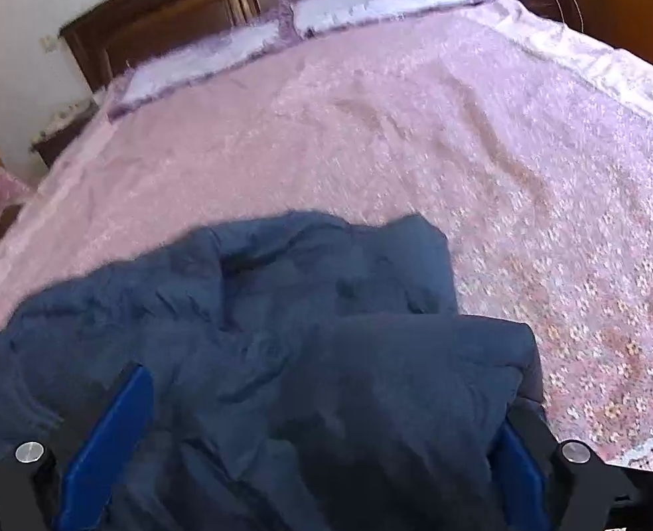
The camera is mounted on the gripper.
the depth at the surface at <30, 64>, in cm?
162.0 cm.
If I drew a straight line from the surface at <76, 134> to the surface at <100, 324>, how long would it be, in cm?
180.7 cm.
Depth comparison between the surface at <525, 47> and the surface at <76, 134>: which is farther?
The surface at <76, 134>.
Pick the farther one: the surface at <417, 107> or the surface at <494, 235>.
The surface at <417, 107>.
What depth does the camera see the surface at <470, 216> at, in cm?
39.0 cm.
